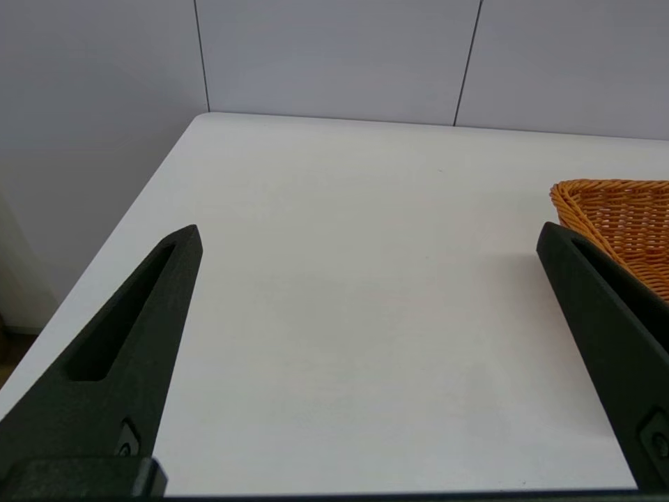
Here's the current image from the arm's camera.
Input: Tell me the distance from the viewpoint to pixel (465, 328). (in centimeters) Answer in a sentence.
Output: Its depth is about 39.2 centimetres.
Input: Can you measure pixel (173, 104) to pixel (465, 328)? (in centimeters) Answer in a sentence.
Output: That's roughly 59.6 centimetres.
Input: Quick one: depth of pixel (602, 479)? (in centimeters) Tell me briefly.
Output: 29.2 centimetres from the camera.
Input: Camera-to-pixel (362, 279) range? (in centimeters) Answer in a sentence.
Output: It's about 43.4 centimetres away.
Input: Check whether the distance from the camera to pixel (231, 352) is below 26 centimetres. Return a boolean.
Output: False
